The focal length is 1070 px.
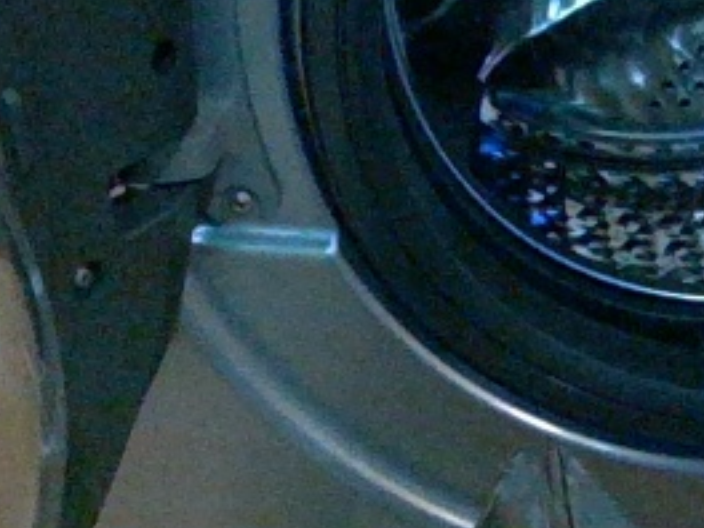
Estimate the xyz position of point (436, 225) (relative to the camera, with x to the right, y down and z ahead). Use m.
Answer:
(0.033, -0.015, 0.418)

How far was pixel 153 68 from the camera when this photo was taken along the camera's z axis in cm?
32.8

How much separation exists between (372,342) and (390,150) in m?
0.079

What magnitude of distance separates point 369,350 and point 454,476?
7.6cm

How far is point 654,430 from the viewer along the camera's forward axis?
0.441 m

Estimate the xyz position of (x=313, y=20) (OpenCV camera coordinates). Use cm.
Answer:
(-1.2, -8.0, 35.2)

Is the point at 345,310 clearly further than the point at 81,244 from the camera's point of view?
Yes

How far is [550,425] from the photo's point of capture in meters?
0.440

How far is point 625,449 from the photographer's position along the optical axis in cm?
44.1

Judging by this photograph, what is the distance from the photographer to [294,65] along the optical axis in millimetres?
362

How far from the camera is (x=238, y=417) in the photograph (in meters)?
0.445

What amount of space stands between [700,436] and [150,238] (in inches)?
9.71

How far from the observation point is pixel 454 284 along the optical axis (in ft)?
1.375

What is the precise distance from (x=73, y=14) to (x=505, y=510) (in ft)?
0.747

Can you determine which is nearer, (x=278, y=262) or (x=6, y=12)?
(x=6, y=12)

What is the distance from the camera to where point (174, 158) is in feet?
1.159

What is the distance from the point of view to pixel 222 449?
455 millimetres

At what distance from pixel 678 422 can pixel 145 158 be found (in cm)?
24.8

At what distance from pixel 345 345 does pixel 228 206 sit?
0.245ft

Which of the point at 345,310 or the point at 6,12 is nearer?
the point at 6,12

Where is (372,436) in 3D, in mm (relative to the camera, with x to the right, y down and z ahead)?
(9, 73, 450)
